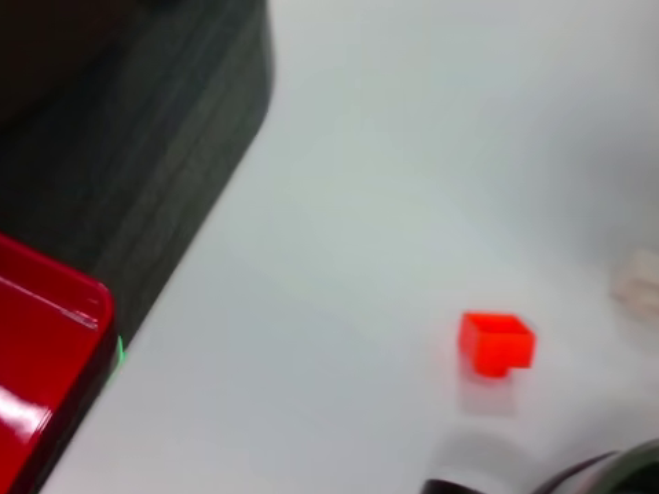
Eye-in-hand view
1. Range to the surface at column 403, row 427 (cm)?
22.3 centimeters
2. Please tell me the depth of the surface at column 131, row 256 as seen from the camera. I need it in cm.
102.9 centimeters
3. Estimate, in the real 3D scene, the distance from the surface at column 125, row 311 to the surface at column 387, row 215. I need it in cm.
80.1 centimeters
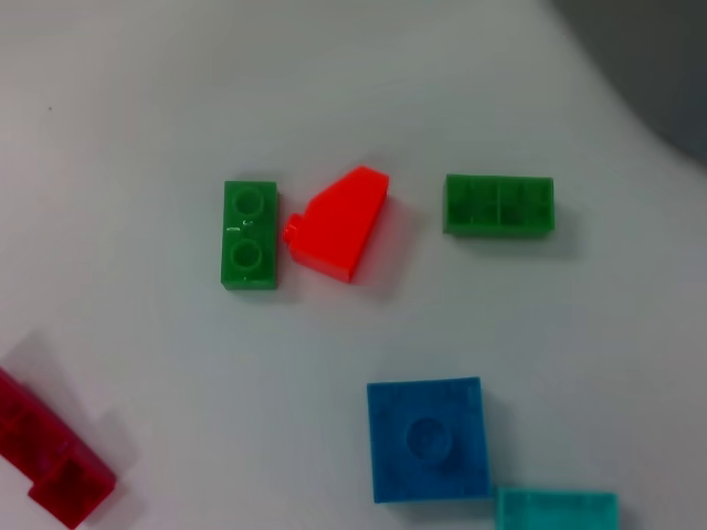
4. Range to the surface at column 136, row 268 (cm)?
20.7 centimeters
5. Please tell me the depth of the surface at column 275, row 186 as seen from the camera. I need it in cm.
20.4 centimeters
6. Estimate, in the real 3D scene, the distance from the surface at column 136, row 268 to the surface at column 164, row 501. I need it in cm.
6.9 centimeters
